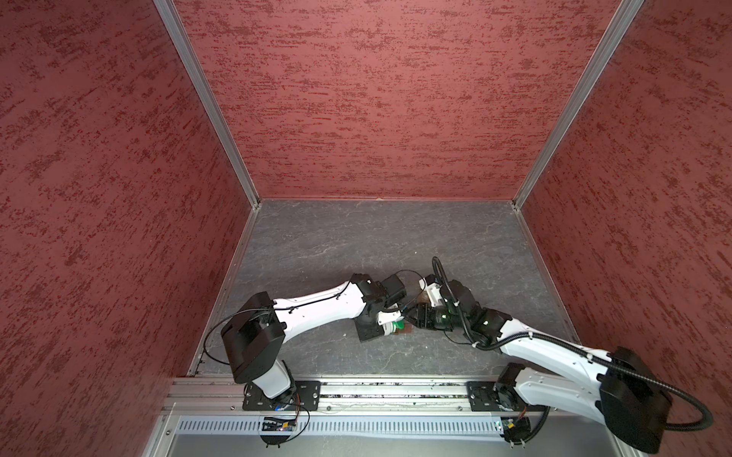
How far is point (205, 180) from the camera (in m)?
0.92
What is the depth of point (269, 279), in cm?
100.3
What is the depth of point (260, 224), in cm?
116.2
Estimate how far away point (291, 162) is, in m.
1.12
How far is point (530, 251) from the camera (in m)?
1.09
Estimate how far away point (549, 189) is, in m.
1.06
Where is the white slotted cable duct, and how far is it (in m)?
(243, 427), 0.721 m
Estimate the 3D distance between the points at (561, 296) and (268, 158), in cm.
122.9
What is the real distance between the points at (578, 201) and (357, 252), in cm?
77.6
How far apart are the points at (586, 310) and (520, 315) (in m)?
0.20
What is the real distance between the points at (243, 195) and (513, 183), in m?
1.18
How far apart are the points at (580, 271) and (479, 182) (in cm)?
49.3
